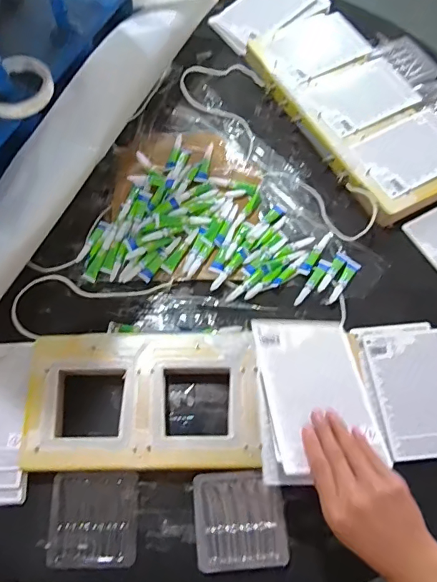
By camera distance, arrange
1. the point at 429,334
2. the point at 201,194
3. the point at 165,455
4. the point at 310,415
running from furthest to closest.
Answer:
1. the point at 201,194
2. the point at 429,334
3. the point at 165,455
4. the point at 310,415

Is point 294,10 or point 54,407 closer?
point 54,407

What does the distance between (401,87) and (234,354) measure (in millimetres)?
541

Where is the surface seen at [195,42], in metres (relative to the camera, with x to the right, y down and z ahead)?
(-0.045, -0.471, 0.881)

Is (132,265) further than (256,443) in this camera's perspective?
Yes

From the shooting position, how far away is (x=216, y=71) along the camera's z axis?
33.70 inches

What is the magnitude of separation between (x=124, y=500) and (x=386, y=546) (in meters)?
0.315

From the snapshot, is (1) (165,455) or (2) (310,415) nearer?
(2) (310,415)

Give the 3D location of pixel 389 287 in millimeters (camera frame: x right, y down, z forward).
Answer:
(256, -5, 696)

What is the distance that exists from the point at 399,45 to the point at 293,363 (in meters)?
0.699

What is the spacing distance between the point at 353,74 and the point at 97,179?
470mm

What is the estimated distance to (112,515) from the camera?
0.553 metres

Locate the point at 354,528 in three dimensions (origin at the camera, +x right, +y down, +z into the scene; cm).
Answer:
(11.3, 19.8, 38.4)

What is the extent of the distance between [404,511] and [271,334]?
0.216m

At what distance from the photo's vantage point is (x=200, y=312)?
2.219ft

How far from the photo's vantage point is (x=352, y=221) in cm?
74.6

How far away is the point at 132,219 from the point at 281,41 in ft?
1.477

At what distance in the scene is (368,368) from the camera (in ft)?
2.085

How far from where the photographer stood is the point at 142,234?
2.241 ft

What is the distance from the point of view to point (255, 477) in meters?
0.557

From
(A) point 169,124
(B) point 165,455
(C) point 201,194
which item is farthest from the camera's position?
(A) point 169,124

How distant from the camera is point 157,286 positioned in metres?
0.679

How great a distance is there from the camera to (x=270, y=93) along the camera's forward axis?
827 mm
